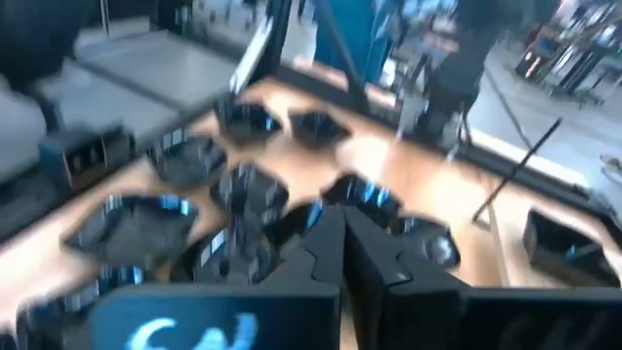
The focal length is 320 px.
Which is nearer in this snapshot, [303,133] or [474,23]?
[474,23]

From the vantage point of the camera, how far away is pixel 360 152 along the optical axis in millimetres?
534

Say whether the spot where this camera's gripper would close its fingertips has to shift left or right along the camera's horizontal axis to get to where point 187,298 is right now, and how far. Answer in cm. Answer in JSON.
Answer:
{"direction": "left", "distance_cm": 2.4}

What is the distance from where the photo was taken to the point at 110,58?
2181mm

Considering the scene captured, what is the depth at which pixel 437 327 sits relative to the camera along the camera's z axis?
0.139 feet

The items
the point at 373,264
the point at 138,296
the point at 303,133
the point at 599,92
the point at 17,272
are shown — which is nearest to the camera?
the point at 138,296

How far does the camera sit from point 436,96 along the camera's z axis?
1.906 ft

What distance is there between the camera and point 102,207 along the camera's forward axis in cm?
27.8

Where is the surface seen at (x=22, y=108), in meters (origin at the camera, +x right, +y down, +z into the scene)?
(-0.459, -0.103, 0.499)

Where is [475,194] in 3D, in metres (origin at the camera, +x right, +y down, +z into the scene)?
(0.284, 0.038, 0.535)

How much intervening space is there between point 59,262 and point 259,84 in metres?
0.459

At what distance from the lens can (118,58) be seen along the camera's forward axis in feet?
7.262

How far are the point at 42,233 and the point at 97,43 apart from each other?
2.644m

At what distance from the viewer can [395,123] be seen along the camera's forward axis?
621mm

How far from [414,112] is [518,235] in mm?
307

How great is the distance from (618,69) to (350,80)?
16.667 feet

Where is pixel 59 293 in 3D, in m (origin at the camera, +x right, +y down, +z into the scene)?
(-0.176, 0.085, 0.220)

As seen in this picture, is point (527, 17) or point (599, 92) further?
point (599, 92)

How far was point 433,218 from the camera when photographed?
1.486 feet

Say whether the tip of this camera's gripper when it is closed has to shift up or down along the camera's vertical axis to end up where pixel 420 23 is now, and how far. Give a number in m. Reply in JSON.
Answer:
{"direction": "up", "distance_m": 0.174}

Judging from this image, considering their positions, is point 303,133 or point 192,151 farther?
point 303,133

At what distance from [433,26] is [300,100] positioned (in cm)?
33.4

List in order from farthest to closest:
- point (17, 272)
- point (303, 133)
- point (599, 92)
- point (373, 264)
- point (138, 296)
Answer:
point (599, 92) → point (303, 133) → point (17, 272) → point (373, 264) → point (138, 296)

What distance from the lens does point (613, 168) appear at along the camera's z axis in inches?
125.05

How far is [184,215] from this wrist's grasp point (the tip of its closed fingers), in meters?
0.232

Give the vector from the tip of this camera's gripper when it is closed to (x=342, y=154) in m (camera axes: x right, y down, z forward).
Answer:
(0.043, -0.049, 0.403)

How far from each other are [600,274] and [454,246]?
140 millimetres
